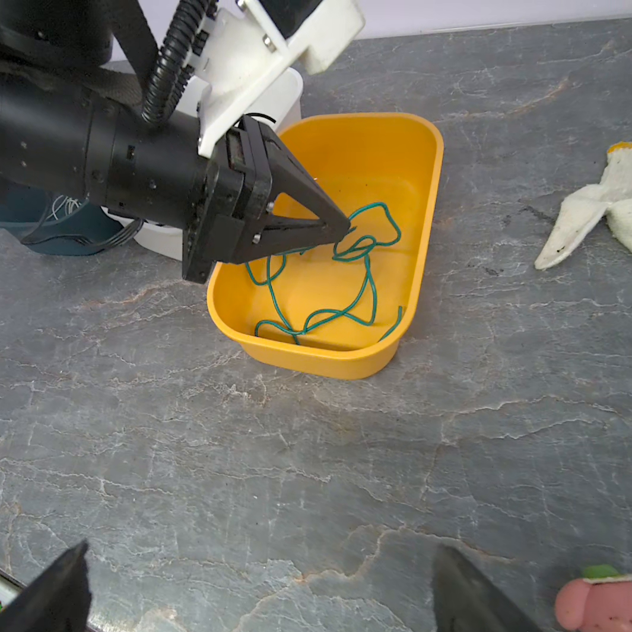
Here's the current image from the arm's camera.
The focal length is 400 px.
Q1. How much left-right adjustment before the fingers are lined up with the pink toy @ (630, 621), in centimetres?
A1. 18.6 to the right

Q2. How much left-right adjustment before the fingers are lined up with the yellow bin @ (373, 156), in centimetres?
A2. 12.1 to the right

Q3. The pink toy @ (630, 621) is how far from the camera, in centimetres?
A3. 19.8

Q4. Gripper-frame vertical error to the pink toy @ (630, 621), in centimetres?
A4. 11.8 down

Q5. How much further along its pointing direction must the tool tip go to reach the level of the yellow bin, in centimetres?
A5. 37.8

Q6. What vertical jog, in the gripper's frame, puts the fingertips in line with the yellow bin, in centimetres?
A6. 6.2 up

